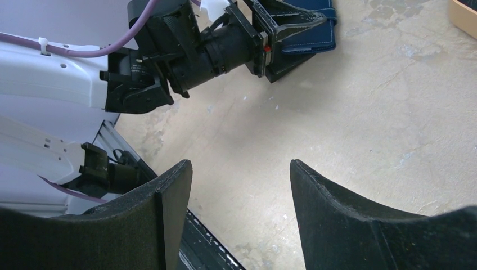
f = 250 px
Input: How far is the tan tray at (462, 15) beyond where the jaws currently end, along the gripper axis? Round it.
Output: 17 cm
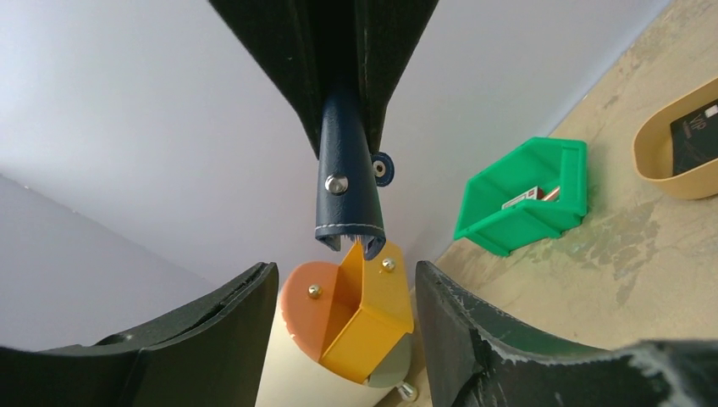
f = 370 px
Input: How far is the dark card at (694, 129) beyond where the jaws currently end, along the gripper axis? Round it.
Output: 21 cm
